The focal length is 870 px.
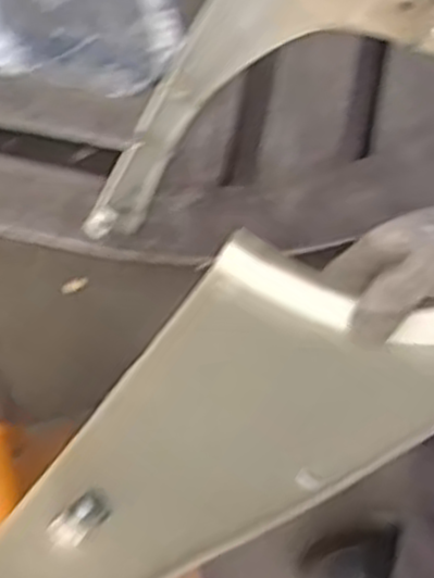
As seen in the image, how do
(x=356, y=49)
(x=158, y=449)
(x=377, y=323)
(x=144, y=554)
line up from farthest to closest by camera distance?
(x=356, y=49), (x=377, y=323), (x=158, y=449), (x=144, y=554)

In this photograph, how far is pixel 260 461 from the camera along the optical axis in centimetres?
45.0

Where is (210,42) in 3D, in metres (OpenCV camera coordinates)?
(-0.007, -0.248, 0.856)

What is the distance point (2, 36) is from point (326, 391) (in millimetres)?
558

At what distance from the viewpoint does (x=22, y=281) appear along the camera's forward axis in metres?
1.436

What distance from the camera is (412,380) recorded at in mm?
511

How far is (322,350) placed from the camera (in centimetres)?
53.5

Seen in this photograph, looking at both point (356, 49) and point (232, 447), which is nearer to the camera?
point (232, 447)

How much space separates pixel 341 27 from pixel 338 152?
14.1cm

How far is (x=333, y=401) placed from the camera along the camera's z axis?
0.496 meters

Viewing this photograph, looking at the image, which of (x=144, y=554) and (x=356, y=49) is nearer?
(x=144, y=554)

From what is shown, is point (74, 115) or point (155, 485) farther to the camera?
point (74, 115)

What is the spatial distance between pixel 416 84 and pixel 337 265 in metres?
0.441

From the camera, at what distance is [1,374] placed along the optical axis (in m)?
1.424

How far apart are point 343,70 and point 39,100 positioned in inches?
12.96

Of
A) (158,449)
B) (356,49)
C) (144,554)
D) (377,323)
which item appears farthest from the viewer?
(356,49)

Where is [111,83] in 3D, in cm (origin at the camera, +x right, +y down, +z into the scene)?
(-11.4, -22.3, 92.4)

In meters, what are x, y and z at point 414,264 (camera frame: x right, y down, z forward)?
(0.114, -0.015, 0.501)

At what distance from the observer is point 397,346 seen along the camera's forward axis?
53.0 centimetres

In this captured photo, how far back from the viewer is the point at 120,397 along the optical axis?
44.9 centimetres

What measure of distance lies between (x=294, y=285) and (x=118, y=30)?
0.474 meters

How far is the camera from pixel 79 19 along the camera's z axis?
0.898 meters

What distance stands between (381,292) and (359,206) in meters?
0.411
